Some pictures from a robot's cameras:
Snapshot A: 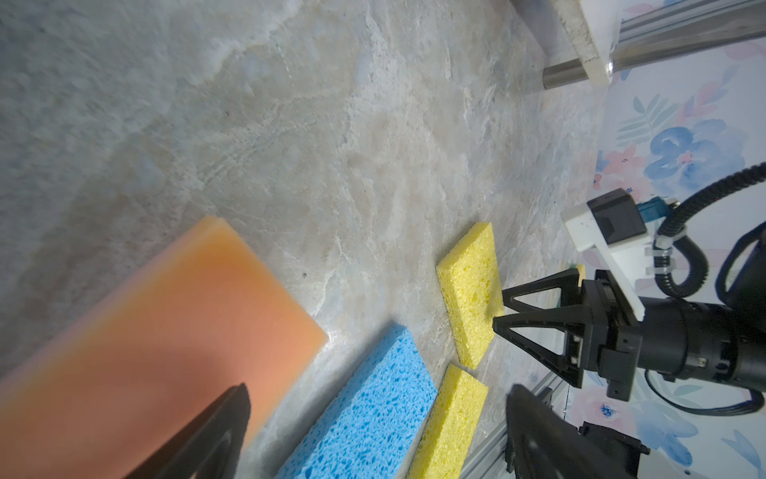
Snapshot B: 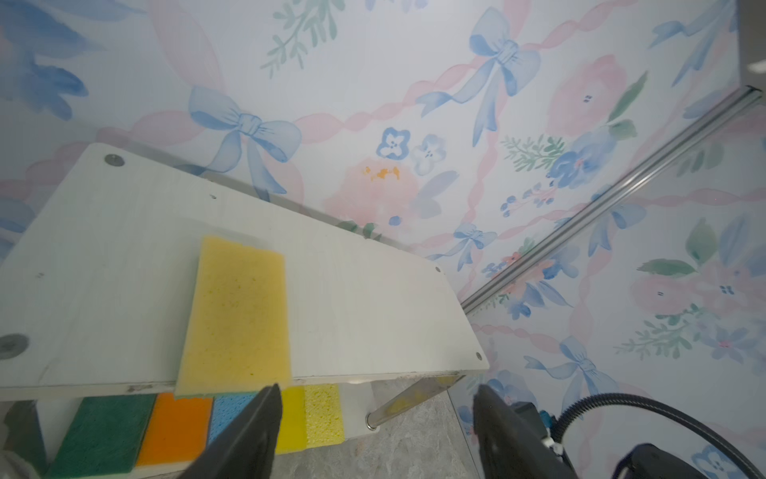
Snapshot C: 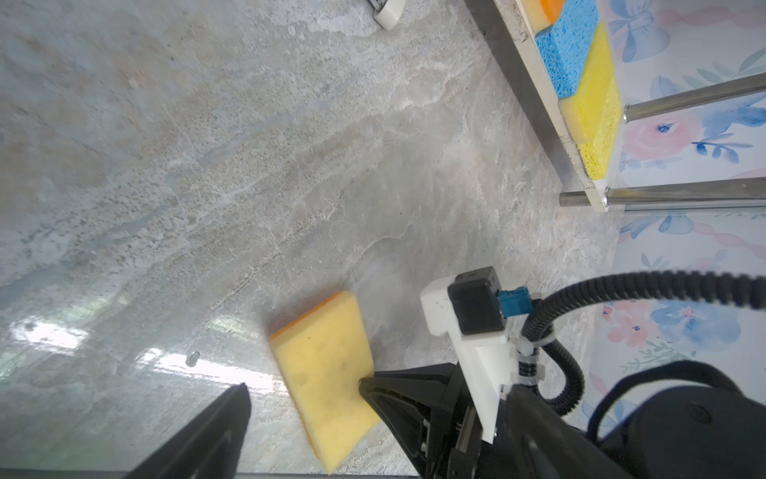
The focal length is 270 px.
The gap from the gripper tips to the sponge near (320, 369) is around 121mm.
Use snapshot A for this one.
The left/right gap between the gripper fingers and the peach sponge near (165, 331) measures 67mm to the left.
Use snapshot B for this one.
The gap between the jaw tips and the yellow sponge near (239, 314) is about 156mm.
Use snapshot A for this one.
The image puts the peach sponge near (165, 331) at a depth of 86mm.
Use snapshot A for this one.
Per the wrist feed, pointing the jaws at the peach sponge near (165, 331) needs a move up.
